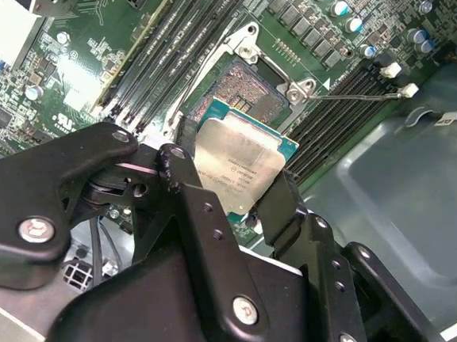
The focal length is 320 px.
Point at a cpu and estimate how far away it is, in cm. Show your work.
Position in the image: (238, 163)
Opposite edges: (196, 137), (269, 185)
Span in pixels = √((269 − 196)² + (185 − 137)²) = 87 px
True span ≈ 4.0 cm
Distance from the camera = focal length × true span / span in pixels = 320 × 4.0 / 87 = 14.7 cm
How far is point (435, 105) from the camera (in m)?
0.21
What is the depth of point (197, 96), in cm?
22.6
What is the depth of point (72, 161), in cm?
8.5
